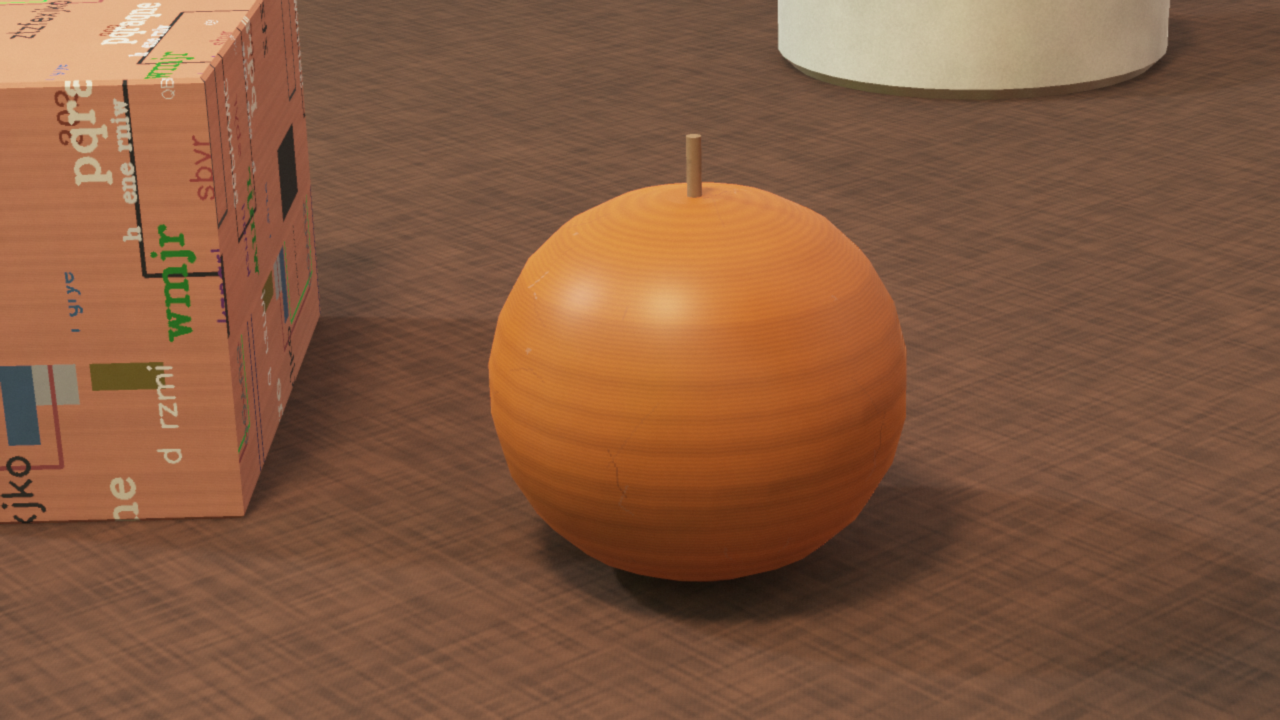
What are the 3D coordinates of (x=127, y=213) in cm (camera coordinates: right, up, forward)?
(-8.9, 2.6, 41.3)

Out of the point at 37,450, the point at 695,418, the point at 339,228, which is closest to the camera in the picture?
the point at 695,418

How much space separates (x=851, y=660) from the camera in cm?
37.5

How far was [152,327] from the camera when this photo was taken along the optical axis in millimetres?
420

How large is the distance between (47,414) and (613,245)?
0.379 feet

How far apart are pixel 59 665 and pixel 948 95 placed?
1.312 ft

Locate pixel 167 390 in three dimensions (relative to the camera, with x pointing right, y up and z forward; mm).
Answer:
(-85, -5, 425)

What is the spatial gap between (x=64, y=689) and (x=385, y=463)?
9.9 centimetres

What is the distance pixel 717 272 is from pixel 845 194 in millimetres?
253

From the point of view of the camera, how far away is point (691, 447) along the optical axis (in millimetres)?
369

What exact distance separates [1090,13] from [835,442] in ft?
1.193

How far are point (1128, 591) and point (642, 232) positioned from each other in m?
0.102

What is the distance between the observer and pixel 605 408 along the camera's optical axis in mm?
371

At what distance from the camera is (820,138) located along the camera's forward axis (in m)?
0.674

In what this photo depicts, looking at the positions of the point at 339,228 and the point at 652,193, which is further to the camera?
the point at 339,228

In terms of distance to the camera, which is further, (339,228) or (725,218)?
(339,228)

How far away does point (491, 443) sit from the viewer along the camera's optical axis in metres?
0.465

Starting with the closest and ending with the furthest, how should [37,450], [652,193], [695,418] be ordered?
[695,418]
[652,193]
[37,450]

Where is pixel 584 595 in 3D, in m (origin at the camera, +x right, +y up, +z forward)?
(-0.009, -0.040, 0.400)

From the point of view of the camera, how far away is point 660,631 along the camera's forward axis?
387mm

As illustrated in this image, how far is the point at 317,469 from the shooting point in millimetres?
455

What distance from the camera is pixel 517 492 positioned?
44.2 cm

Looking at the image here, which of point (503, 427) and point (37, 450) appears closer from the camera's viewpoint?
point (503, 427)
